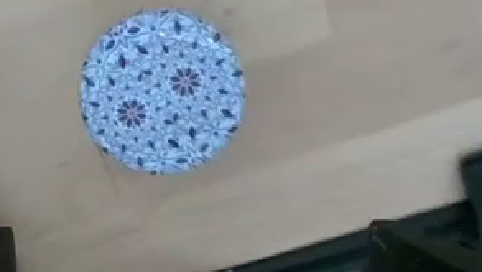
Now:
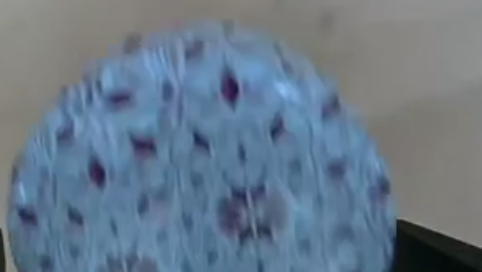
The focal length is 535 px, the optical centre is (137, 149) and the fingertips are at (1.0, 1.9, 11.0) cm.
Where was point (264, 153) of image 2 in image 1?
[190, 54]
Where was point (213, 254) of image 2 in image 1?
[168, 101]
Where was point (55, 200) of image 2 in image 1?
[103, 74]
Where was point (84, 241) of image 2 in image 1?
[114, 93]
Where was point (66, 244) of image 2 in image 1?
[106, 95]
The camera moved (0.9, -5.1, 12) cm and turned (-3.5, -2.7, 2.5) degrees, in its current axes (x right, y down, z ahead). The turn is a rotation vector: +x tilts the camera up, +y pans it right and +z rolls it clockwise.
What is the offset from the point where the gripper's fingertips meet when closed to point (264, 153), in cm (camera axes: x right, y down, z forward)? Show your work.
Same point in image 1: (190, 54)
Lens distortion: small
Without the rotation = (190, 54) rotated by (3.5, 2.7, -2.5) degrees = (211, 16)
Parallax in y = 16 − 153 = -137 px
Pixels from centre = 16 − 149 = -133 px
Depth = (focal length × move down − pixels from centre × move ahead) ÷ parallax = (535 × (-5.1) − (-133) × 12) ÷ (-137) = (-2728.5 − (-1596)) ÷ (-137) = -1132.5 ÷ (-137) = 8.3 cm
Right of the camera = (x − centre x) × depth ÷ focal length = (264 − 137) × 8.3 ÷ 535 = 2.0 cm
Down from the camera = (y − centre y) × depth ÷ focal length = (153 − 149) × 8.3 ÷ 535 = 0.1 cm
Offset = (right, down, depth) − fingertips = (2.0, 0.1, 8.3) − (1.0, 1.9, 11.0) = (1.0, -1.8, -2.7) cm
Between the fingers? no
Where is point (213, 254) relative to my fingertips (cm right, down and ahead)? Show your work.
Same point in image 1: (168, 101)
Lens distortion: small
Without the rotation = (168, 101) rotated by (3.5, 2.7, -2.5) degrees = (191, 66)
Parallax in y = 66 − 254 = -188 px
Pixels from centre = 66 − 149 = -83 px
Depth = (focal length × move down − pixels from centre × move ahead) ÷ parallax = (535 × (-5.1) − (-83) × 12) ÷ (-188) = (-2728.5 − (-996)) ÷ (-188) = -1732.5 ÷ (-188) = 9.2 cm
Right of the camera = (x − centre x) × depth ÷ focal length = (213 − 137) × 9.2 ÷ 535 = 1.3 cm
Down from the camera = (y − centre y) × depth ÷ focal length = (254 − 149) × 9.2 ÷ 535 = 1.8 cm
Offset = (right, down, depth) − fingertips = (1.3, 1.8, 9.2) − (1.0, 1.9, 11.0) = (0.3, -0.1, -1.8) cm
Between the fingers? yes
